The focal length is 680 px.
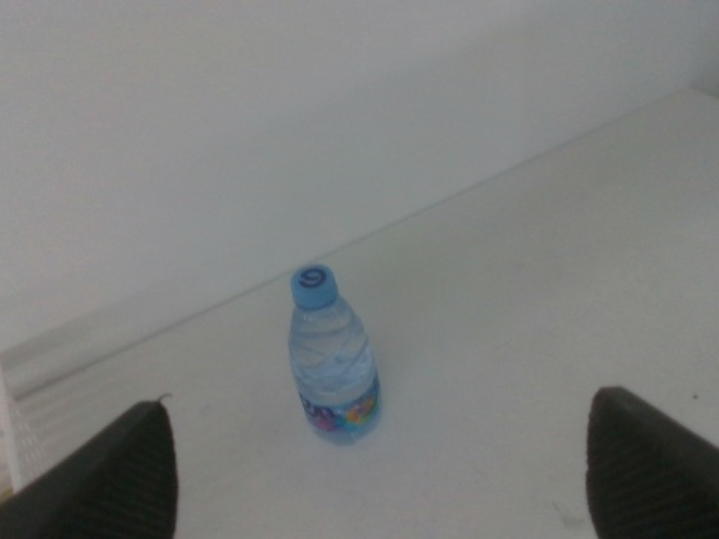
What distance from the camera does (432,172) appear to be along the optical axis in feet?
2.41

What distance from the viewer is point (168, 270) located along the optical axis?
0.65m

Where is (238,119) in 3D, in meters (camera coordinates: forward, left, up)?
(0.589, 0.104, 0.130)

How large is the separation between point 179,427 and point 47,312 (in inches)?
6.21

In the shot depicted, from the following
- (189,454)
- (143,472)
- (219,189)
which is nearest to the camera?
(143,472)

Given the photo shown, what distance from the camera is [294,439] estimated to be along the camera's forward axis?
568 millimetres

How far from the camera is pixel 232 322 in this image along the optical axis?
68.0 centimetres

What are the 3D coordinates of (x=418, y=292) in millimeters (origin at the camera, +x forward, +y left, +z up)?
(669, -59, -23)

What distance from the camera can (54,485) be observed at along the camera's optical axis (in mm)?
86

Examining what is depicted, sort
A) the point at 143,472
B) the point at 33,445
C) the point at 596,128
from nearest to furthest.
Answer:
the point at 143,472, the point at 33,445, the point at 596,128

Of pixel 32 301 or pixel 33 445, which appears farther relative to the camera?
pixel 32 301

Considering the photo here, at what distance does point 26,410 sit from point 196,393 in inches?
6.48

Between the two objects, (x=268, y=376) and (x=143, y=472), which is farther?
(x=268, y=376)

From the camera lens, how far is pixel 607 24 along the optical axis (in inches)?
29.05

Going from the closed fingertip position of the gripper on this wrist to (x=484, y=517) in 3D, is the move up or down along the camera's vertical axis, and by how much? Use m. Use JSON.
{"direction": "down", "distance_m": 0.151}

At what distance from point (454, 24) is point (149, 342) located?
0.43 m

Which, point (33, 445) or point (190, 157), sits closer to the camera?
point (33, 445)

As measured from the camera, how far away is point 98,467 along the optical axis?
9.0 centimetres

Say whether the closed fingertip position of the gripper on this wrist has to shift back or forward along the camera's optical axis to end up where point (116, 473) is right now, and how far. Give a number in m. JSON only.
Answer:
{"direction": "back", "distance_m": 0.026}

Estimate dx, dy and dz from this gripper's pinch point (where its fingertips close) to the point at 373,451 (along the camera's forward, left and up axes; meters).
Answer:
(0.429, -0.007, -0.118)

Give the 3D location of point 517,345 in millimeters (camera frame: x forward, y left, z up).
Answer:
(602, -141, -67)

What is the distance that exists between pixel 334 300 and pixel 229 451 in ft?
0.63

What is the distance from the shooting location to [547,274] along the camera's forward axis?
25.94 inches

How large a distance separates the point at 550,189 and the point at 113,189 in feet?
1.50

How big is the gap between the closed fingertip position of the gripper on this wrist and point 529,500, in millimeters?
418

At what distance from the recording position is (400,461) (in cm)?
53.6

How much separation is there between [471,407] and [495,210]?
0.26 meters
